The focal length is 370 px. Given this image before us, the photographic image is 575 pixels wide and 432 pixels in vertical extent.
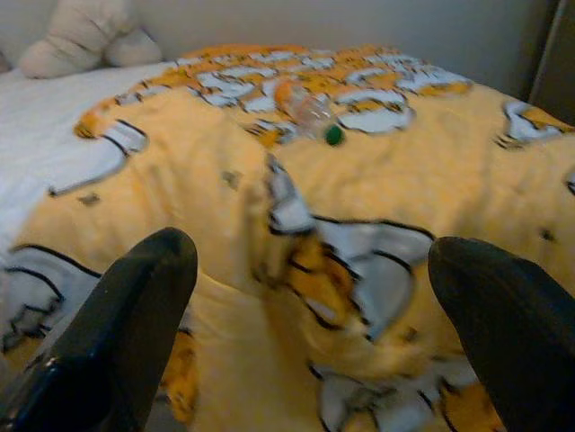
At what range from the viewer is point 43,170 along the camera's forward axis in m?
0.543

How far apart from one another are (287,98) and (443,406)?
53.2 cm

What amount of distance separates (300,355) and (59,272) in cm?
30.9

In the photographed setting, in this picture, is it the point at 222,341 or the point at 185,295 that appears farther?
the point at 222,341

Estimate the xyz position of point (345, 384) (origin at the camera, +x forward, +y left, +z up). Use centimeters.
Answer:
(50.9, -8.0, -23.7)

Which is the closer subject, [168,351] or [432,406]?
[168,351]

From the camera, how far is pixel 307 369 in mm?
492

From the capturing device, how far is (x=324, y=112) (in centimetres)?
59.2

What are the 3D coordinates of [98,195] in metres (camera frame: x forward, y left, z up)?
(0.451, 0.234, 0.022)

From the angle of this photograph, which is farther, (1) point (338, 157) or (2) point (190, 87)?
(2) point (190, 87)

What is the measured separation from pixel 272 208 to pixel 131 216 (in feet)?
0.566

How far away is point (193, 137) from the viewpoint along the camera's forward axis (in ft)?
1.522

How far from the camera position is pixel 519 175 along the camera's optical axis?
0.446m

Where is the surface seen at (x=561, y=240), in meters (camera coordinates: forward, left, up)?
(0.432, -0.324, -0.032)

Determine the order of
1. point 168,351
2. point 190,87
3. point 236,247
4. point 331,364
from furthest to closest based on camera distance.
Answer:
point 190,87 > point 331,364 > point 236,247 > point 168,351

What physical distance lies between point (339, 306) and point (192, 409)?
207 millimetres

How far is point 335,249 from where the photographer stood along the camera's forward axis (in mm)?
423

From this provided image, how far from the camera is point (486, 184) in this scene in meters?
0.439

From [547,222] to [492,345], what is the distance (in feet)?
1.445

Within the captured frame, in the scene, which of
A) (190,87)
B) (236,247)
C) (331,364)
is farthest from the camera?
(190,87)

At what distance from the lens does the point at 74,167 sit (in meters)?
0.490

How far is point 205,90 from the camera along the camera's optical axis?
0.873 meters

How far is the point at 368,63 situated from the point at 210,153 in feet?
2.557
